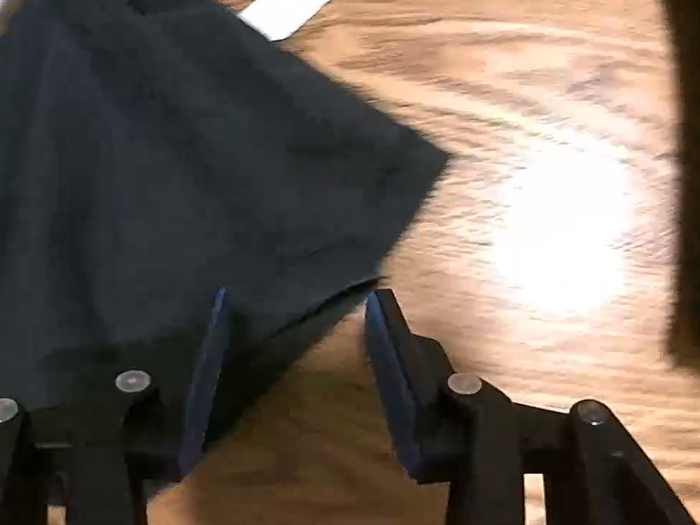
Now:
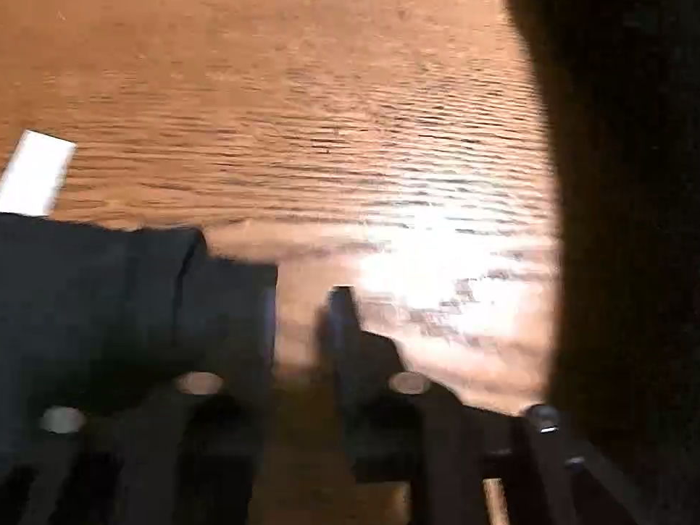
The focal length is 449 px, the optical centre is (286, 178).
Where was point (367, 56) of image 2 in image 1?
out of view
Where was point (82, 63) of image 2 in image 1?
out of view
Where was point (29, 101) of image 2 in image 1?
out of view
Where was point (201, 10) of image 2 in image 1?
out of view
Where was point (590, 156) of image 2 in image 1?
out of view
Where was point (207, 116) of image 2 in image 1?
out of view
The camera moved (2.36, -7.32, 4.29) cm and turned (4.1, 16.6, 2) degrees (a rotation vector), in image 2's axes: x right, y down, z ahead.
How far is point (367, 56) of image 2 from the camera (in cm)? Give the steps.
In image 1: out of view, so can't triangulate
Depth by eye ≈ 17.6 cm
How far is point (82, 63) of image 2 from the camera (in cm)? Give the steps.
In image 1: out of view, so can't triangulate
Depth by eye ≈ 19.8 cm
